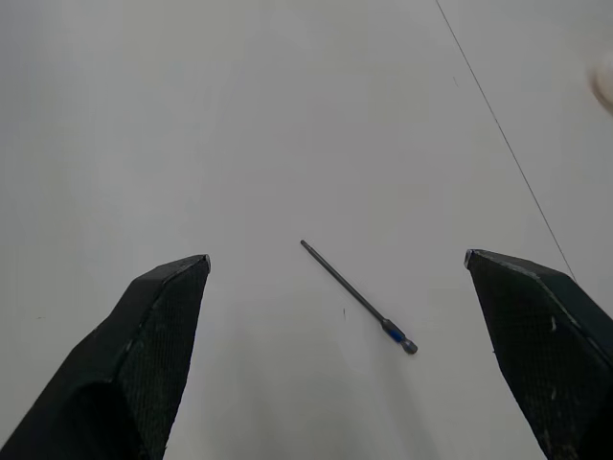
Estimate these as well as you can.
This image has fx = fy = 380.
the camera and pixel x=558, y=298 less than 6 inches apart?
yes

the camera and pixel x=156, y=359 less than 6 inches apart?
yes

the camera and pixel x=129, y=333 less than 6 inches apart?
yes

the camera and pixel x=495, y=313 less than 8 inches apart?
yes

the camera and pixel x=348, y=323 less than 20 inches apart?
yes

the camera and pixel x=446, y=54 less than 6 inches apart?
no

